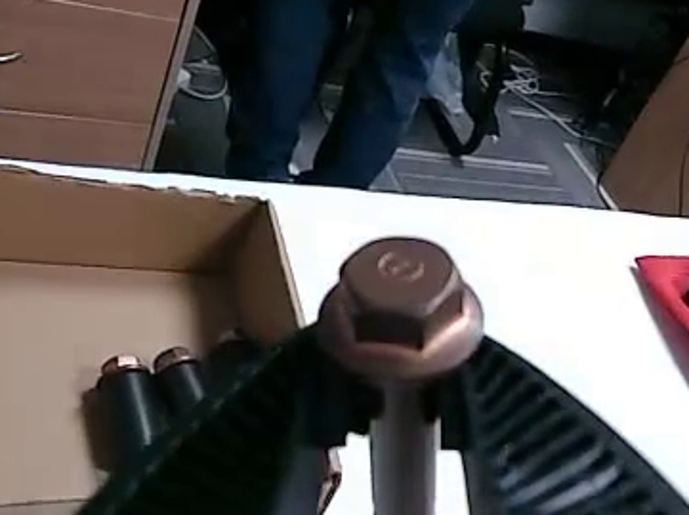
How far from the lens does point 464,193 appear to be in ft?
6.605

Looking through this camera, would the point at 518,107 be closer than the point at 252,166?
No

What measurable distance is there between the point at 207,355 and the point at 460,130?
186.7cm

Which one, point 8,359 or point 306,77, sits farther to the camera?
point 306,77

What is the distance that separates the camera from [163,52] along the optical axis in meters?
1.247

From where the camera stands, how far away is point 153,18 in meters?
1.203

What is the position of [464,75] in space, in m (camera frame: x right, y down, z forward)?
(0.331, -0.506, 2.343)

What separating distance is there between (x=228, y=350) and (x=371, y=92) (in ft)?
3.541

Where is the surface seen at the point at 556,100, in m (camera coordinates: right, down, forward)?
(0.652, -0.485, 2.584)

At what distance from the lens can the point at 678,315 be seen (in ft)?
1.736

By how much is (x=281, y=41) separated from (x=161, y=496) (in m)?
1.339

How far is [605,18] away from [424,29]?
5.289ft

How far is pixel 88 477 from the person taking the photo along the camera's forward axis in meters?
0.338

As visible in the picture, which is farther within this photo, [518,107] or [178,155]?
[518,107]

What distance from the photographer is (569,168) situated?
227.0cm

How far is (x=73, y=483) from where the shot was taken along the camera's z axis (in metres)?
0.334

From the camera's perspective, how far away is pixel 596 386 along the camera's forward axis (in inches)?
18.45
